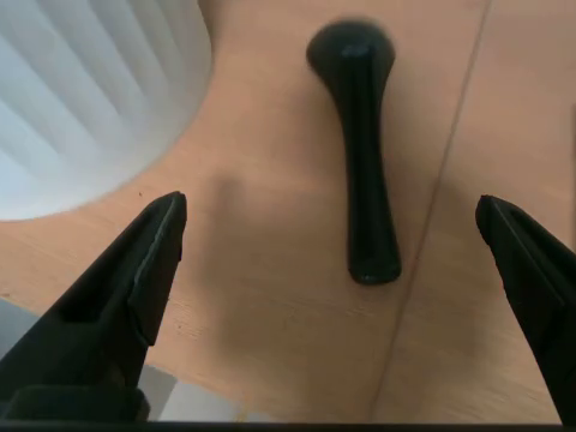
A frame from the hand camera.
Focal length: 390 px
Give the depth of pixel (103, 217) relative to the camera. No need to be exact.
8 in.
Tell me the distance between the camera and pixel (337, 216). No need to be exact.
7 in.
Next, the distance between pixel (388, 289) and pixel (496, 79). No need to be exact.
6 in.
Where along the depth axis is pixel (432, 264), counting from the camera? No need to be exact.
7 in.
how far away is pixel (496, 79) from the camera in this shot
No need to be exact.
9 in.
Work out how far pixel (432, 264) is from pixel (337, 216). No need to be exact.
2 in.
How far is pixel (252, 329) to pixel (103, 217)? No need to be exact.
4 in.
